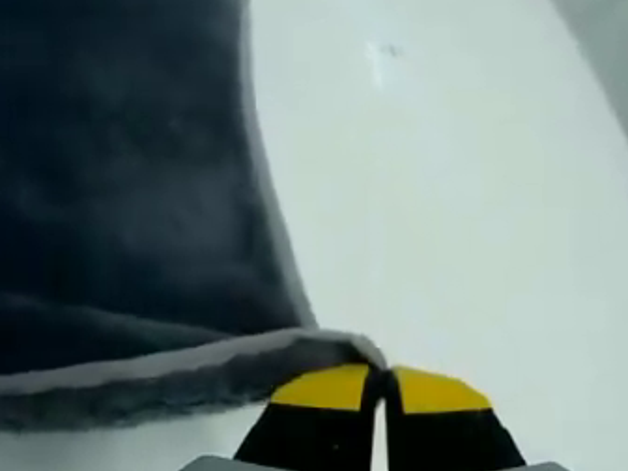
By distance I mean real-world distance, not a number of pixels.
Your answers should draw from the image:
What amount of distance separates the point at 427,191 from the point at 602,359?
10.88 inches

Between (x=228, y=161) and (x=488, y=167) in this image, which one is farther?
(x=488, y=167)

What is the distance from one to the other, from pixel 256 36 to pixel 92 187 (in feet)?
0.492

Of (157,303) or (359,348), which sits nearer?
(359,348)

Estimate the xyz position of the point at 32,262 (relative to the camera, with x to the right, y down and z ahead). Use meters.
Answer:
(-0.126, 0.016, 0.145)

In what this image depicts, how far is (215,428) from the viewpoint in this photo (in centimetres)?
16.8

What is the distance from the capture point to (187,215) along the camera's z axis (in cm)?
18.6

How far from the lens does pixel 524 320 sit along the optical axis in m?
0.278

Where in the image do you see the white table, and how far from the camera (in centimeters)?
(458, 150), 30.0 centimeters

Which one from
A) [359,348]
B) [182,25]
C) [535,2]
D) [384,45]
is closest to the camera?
[359,348]

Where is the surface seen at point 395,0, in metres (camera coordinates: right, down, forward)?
(0.074, -0.227, 0.331)

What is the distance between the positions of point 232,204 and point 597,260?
393mm

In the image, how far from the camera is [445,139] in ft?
0.974

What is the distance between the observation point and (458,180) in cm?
28.9

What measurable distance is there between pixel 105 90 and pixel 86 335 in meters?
0.124

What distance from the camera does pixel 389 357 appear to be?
218mm

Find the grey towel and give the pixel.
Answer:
(28, 131)

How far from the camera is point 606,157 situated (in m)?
0.471

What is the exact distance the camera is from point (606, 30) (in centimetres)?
166.6
